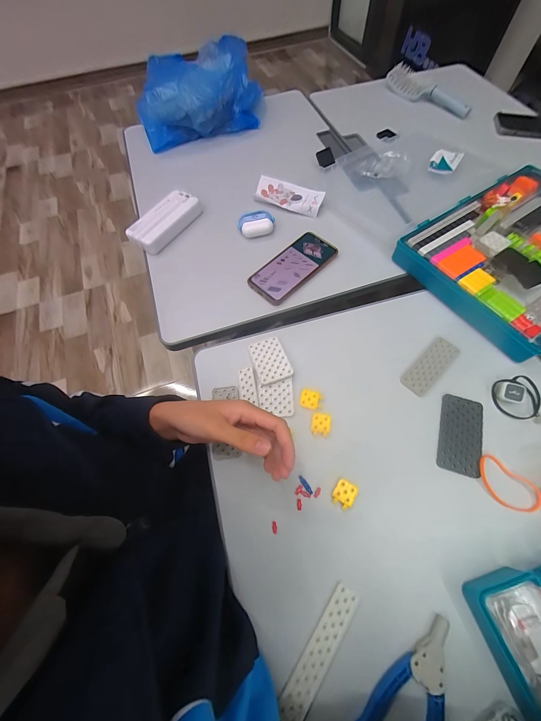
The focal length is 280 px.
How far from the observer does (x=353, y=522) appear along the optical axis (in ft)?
1.077

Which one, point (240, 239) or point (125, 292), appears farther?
point (125, 292)

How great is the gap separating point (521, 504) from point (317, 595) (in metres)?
0.258

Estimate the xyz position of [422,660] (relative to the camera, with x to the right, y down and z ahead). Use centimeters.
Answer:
(14.6, 28.8, 26.9)

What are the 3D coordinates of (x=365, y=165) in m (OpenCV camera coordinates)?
(0.198, -0.408, 0.587)

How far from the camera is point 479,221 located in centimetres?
47.6

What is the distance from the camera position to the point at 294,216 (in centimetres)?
54.5

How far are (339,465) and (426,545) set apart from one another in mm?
123

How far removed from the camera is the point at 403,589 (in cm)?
29.9

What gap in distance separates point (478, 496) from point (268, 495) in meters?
0.250

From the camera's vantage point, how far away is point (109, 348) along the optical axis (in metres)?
1.148

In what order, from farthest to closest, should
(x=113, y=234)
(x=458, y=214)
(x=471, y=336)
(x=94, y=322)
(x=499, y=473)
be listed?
(x=113, y=234) > (x=94, y=322) > (x=458, y=214) > (x=471, y=336) > (x=499, y=473)

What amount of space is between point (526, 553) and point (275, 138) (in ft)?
2.938

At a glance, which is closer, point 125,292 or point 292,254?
point 292,254

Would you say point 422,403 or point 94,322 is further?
point 94,322

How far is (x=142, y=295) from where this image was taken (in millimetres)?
1271

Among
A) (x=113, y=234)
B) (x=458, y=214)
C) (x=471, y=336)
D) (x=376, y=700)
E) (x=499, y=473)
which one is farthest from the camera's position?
(x=113, y=234)

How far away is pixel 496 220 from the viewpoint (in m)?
0.474

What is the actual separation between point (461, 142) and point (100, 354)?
53.00 inches

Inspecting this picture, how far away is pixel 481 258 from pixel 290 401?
0.379 meters

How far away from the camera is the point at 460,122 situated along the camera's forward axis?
0.655m

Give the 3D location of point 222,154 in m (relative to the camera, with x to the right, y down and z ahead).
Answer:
(-0.126, -0.538, 0.731)

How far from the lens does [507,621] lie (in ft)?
0.927
